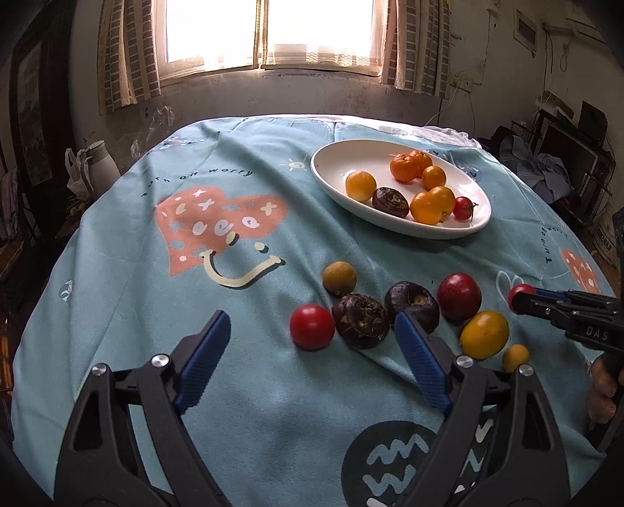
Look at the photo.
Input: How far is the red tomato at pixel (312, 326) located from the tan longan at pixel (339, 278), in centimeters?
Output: The direct distance between the red tomato at pixel (312, 326) and the tan longan at pixel (339, 278) works out to 4.8cm.
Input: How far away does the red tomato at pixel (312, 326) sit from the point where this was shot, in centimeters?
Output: The camera sees the red tomato at pixel (312, 326) at a depth of 14.6cm.
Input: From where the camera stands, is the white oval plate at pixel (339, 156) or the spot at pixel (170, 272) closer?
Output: Between the spot at pixel (170, 272) and the white oval plate at pixel (339, 156), the nearer to the camera turns out to be the spot at pixel (170, 272).
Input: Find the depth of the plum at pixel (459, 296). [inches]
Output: Along the camera's viewing axis, the plum at pixel (459, 296) is 6.3in out.
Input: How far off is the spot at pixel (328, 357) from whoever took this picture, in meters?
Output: Along the camera's viewing axis, the spot at pixel (328, 357) is 0.149m out.
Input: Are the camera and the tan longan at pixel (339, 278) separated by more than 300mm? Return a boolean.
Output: False
